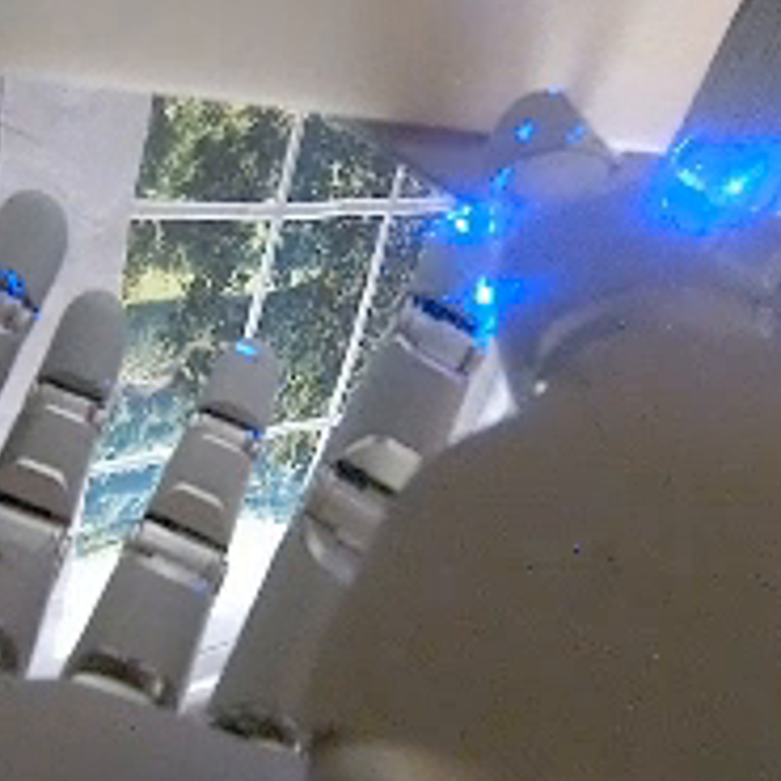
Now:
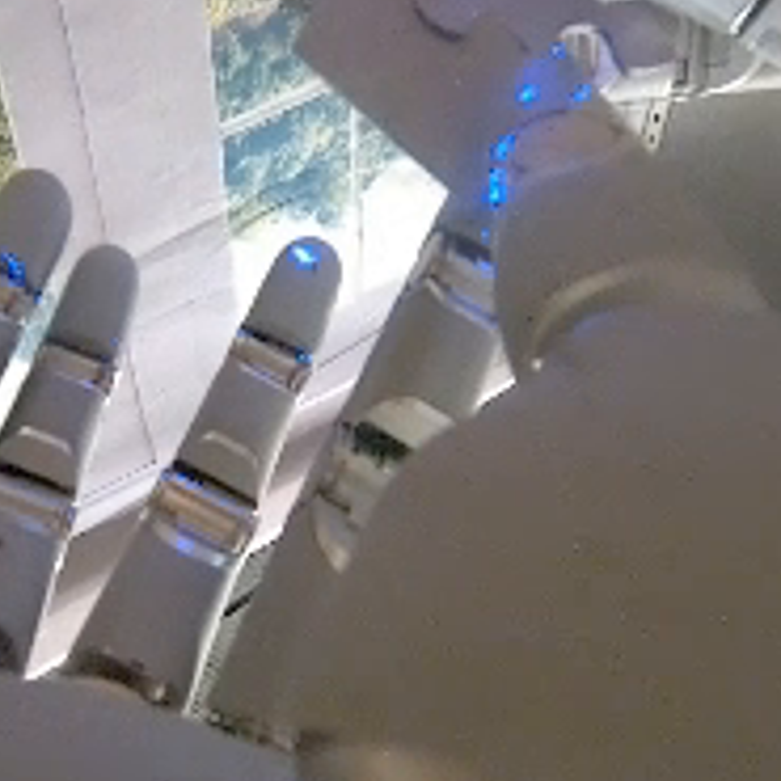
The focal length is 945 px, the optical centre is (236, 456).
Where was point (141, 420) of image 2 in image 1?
out of view
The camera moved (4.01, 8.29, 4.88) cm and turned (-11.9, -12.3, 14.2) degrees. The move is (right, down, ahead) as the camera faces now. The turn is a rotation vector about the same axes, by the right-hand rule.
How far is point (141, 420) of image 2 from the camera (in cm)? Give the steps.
In image 1: out of view, so can't triangulate
Depth ≈ 77.3 cm
